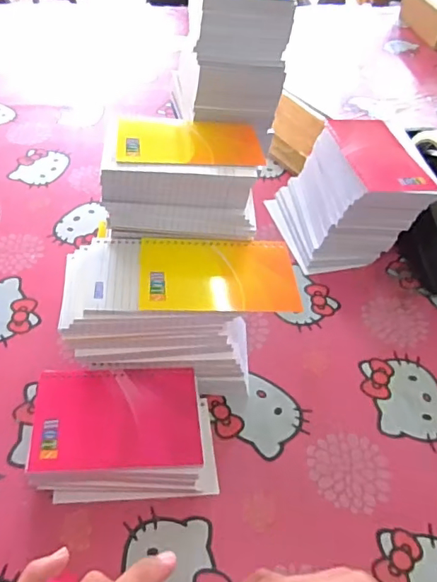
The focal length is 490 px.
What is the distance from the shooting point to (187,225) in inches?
17.38

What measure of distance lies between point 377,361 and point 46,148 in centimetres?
51.4

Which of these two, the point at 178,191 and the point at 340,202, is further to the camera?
the point at 340,202

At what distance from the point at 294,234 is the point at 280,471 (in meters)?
0.278

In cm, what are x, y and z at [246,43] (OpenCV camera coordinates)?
(2.5, -22.1, 41.4)

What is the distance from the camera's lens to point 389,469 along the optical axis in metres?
0.452

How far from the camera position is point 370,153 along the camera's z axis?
0.552 m

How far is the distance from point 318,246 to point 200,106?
21.9cm

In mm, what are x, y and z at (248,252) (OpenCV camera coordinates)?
(25, -36, 431)

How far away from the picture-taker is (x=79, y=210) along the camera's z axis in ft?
1.979

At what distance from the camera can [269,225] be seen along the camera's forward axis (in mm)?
624

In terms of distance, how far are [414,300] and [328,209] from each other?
0.134 metres

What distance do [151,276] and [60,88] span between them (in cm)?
57.1

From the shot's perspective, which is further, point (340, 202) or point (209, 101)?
point (340, 202)

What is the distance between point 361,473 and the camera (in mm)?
449

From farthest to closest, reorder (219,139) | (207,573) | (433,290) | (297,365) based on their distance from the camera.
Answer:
(433,290) > (297,365) > (219,139) > (207,573)

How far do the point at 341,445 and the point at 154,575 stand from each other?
0.751ft

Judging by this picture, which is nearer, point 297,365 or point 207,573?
point 207,573

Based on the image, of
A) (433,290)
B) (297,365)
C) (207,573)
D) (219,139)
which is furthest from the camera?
(433,290)

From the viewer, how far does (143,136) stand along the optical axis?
42.7 cm

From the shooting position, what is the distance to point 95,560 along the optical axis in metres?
0.383

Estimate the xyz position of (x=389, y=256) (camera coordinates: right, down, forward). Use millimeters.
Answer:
(200, -46, 609)

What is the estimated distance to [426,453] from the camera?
46.7 centimetres
